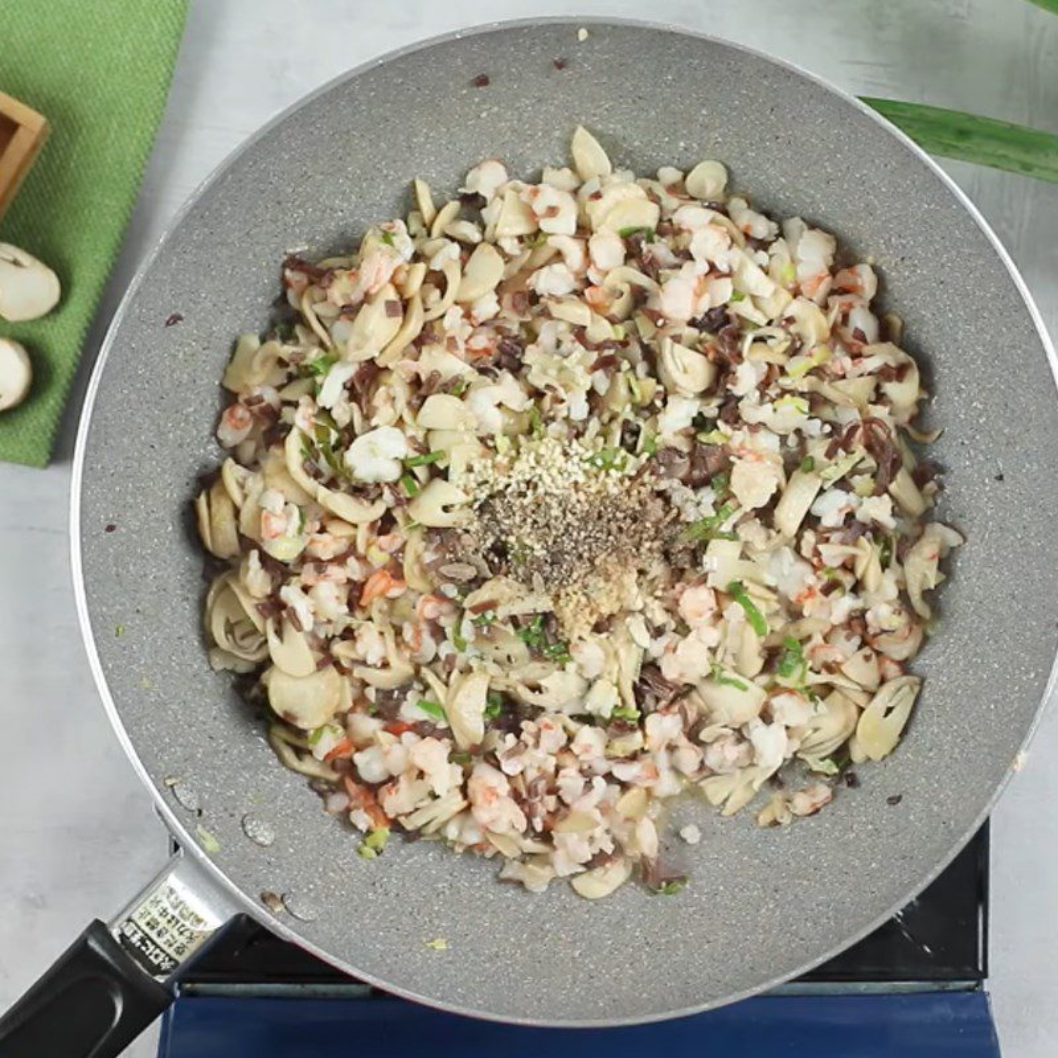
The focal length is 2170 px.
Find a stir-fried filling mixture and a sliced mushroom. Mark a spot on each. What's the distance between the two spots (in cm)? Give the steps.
Stir-fried filling mixture: pixel (573, 520), depth ≈ 64.2 cm
Sliced mushroom: pixel (927, 564), depth ≈ 66.6 cm
Difference across the image ≈ 11.0 cm
Depth difference = 66.6 - 64.2 = 2.4 cm
Distance = sqrt(difference across the image^2 + depth difference^2) = sqrt(11.0^2 + 2.4^2) = 11.3 cm
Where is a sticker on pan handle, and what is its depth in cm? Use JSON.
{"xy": [167, 926], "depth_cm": 60.5}
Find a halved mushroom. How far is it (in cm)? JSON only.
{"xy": [886, 717], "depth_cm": 66.8}
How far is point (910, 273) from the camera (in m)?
0.667
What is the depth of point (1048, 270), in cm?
72.0
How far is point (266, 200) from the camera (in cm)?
65.1
